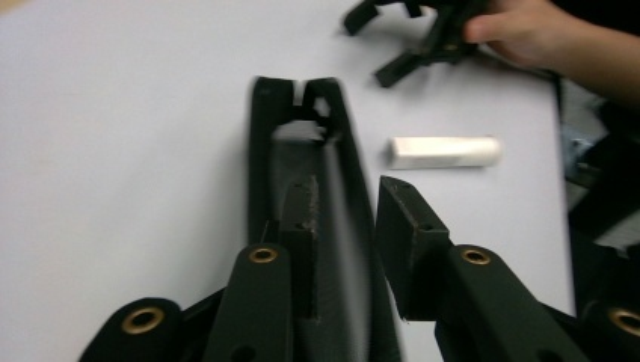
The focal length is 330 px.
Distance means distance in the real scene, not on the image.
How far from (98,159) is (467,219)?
26.9cm

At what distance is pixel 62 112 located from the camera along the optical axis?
24.4 cm

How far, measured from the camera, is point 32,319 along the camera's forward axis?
0.563 feet

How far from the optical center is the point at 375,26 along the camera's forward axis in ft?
1.209

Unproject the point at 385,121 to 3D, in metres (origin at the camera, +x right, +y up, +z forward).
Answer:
(0.058, 0.053, 0.289)

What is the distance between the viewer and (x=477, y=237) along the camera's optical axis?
0.780 ft

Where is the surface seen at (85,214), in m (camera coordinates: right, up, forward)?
(-0.149, -0.021, 0.205)

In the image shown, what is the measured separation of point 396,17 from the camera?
0.385 meters

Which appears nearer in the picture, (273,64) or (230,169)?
(230,169)

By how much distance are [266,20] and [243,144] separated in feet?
0.553

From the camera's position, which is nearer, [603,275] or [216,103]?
[216,103]

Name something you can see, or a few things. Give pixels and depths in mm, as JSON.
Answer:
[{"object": "pouch", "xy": [302, 227], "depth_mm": 79}]

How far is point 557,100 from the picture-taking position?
0.354 meters

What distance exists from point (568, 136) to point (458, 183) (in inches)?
48.12

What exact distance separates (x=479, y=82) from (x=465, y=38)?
0.081 meters

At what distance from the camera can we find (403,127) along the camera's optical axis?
0.943 ft

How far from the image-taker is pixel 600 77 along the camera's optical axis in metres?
0.321

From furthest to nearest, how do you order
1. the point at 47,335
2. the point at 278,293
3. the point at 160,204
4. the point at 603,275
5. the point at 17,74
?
the point at 603,275
the point at 17,74
the point at 160,204
the point at 47,335
the point at 278,293
